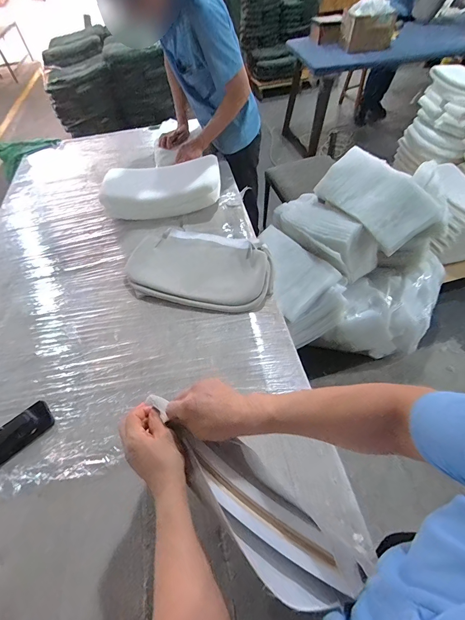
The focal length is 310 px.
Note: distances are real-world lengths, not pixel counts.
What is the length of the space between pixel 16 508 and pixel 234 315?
0.645 m

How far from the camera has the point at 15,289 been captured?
1028 mm

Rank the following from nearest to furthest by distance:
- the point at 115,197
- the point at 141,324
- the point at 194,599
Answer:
the point at 194,599
the point at 141,324
the point at 115,197

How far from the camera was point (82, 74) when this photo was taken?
1998 millimetres

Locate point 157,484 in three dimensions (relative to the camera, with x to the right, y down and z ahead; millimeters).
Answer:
(-106, 246, 435)

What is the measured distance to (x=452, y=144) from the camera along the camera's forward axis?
5.518 ft

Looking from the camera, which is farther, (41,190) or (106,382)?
(41,190)

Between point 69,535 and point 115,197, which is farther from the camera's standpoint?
point 115,197

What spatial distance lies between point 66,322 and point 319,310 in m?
0.966

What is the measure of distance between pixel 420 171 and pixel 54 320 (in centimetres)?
146.4

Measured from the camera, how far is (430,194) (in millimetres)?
1221

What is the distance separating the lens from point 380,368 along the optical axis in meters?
1.555

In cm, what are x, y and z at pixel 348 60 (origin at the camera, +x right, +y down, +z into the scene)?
(79.2, -169.3, 209.8)

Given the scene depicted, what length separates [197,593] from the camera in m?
0.354

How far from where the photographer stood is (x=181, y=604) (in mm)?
341

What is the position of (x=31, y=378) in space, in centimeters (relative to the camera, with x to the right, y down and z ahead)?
(-53.3, 18.1, 81.9)

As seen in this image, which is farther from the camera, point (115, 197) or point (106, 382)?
point (115, 197)

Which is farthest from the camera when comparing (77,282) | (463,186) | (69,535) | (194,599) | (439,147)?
(439,147)

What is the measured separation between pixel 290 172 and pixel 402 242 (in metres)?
0.882

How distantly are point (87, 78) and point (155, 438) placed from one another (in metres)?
2.425

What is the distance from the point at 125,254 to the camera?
1.055 meters

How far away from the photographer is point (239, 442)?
0.478 metres

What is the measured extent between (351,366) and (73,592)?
138.0 cm
